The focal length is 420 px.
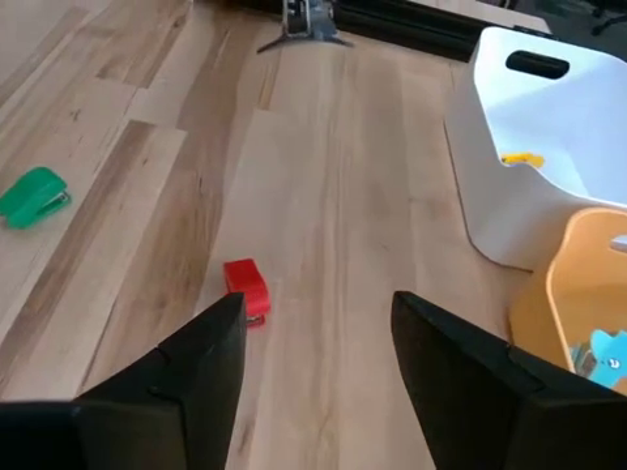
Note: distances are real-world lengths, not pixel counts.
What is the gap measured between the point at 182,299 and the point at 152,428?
0.647ft

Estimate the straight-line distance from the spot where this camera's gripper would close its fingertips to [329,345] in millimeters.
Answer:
140

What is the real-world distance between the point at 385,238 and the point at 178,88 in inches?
8.34

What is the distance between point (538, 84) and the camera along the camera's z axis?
0.395 meters

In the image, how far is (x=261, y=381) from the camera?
0.721 ft

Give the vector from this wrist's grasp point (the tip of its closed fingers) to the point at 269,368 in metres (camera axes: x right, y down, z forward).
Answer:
(-0.027, 0.053, 0.116)

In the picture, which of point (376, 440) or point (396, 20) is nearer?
point (376, 440)

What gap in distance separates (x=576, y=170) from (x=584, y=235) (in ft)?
0.590

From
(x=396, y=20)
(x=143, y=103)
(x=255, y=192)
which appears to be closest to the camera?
(x=255, y=192)

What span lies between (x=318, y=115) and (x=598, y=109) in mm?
248

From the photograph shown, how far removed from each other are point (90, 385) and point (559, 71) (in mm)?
440

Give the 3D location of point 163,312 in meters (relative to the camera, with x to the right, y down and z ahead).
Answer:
(-0.083, 0.043, 0.229)

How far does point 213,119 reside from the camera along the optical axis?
0.334 m

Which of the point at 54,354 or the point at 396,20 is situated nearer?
the point at 54,354

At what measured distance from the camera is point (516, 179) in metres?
0.266

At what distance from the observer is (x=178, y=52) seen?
1.235 ft

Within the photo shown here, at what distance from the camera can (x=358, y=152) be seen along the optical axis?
13.80 inches

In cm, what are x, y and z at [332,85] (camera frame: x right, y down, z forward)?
(1.7, -14.2, 40.1)

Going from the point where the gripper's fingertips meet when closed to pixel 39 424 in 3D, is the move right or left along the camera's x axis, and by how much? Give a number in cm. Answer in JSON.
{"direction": "left", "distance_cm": 2.6}

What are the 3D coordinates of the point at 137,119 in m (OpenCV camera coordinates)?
(-0.135, -0.089, 0.313)

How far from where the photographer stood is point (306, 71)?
1.334 ft

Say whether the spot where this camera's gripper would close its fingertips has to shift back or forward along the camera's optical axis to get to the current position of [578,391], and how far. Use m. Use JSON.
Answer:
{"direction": "back", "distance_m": 0.048}

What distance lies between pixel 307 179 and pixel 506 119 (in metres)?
0.223

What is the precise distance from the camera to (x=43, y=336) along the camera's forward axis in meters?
0.205

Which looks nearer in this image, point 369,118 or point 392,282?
point 392,282

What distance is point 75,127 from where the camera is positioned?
0.964 feet

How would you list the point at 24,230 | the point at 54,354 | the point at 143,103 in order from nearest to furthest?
the point at 54,354 → the point at 24,230 → the point at 143,103
